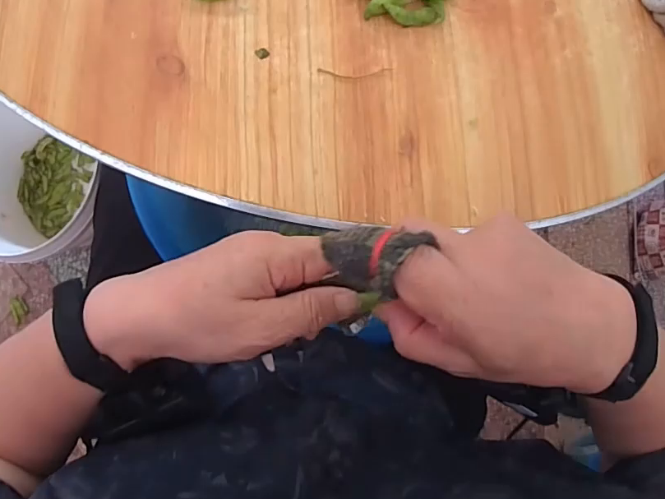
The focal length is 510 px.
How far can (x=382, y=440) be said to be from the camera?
0.859 feet

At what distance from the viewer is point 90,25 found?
0.921 ft

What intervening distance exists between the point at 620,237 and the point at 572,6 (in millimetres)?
1061

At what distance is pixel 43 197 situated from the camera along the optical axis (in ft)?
3.063

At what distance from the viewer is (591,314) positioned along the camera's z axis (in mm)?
220

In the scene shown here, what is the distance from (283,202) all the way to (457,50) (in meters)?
0.165

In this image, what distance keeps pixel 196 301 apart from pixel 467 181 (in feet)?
0.657

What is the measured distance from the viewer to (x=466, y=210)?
1.094 ft

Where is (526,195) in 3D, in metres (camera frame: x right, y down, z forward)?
(0.139, -0.036, 0.343)

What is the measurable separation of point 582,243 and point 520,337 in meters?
1.129

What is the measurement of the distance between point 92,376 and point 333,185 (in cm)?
18.3

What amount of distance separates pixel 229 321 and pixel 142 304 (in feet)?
0.140

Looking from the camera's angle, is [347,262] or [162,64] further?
[162,64]

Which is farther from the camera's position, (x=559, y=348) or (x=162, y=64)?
(x=162, y=64)

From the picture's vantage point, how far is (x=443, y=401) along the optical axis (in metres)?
0.399

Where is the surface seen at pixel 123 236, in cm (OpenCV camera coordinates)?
(-23.0, -1.0, 52.3)

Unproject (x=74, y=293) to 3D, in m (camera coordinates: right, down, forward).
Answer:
(-0.132, 0.026, 0.236)

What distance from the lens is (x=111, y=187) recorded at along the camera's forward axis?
51.6 centimetres

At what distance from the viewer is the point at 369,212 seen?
1.047ft

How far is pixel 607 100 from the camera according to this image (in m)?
0.362
